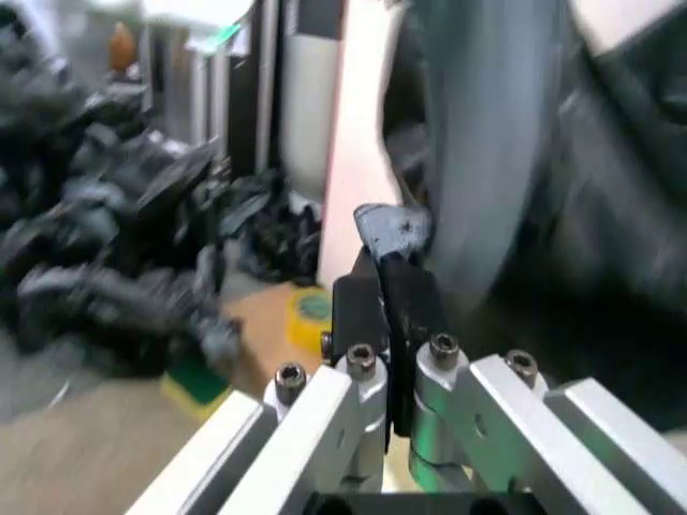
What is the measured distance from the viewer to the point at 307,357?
2.139 ft

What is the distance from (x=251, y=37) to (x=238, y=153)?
26.6 cm

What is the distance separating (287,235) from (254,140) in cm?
29.2

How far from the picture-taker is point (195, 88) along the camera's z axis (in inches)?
39.13

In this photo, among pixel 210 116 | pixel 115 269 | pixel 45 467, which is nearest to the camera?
pixel 45 467

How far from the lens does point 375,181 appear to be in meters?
0.724

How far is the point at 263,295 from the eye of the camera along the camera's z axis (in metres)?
0.778

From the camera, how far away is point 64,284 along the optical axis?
20.81 inches

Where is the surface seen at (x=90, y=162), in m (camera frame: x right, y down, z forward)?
(-0.556, -0.159, 0.762)

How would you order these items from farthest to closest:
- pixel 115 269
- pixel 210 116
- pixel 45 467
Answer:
pixel 210 116
pixel 115 269
pixel 45 467

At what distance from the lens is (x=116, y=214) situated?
2.336ft

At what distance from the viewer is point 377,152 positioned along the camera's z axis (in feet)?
2.343

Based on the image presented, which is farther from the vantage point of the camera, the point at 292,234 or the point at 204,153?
the point at 292,234

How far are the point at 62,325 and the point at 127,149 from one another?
0.375m

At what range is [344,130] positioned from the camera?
2.537 ft

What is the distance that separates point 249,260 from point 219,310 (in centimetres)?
41.5

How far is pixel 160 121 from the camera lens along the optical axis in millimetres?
1617

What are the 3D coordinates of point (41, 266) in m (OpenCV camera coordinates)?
(-0.519, 0.011, 0.593)

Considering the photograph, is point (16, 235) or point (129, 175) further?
point (129, 175)

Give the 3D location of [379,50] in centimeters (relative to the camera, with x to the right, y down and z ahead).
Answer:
(7.3, -30.5, 68.1)

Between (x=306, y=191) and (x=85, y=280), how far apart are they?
0.738 m

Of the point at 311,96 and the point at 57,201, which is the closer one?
the point at 57,201

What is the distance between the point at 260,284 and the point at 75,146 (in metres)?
0.475
